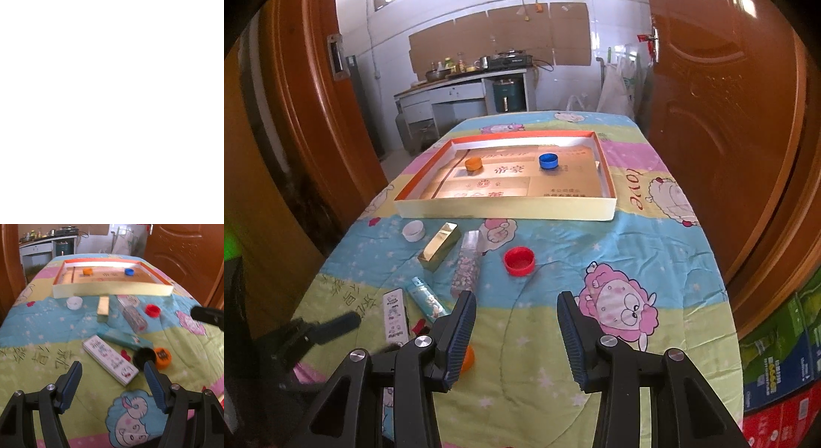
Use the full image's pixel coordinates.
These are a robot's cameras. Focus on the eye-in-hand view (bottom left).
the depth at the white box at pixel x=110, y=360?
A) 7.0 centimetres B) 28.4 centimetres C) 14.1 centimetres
C
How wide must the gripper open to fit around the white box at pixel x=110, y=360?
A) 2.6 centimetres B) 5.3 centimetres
A
